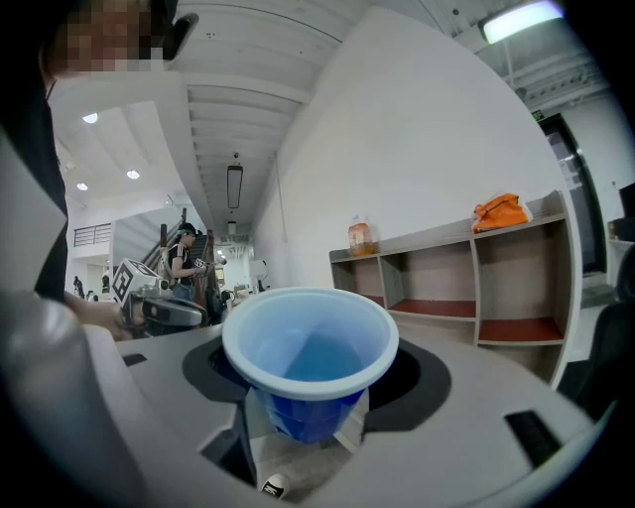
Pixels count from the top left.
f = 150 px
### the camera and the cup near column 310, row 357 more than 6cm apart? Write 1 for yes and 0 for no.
1

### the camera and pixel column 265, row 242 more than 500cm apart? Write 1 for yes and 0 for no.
0

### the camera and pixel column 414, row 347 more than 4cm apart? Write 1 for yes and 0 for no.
1

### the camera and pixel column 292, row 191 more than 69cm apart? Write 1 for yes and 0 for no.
1

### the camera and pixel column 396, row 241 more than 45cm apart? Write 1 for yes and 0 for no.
1

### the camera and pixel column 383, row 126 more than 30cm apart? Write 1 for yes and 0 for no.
1

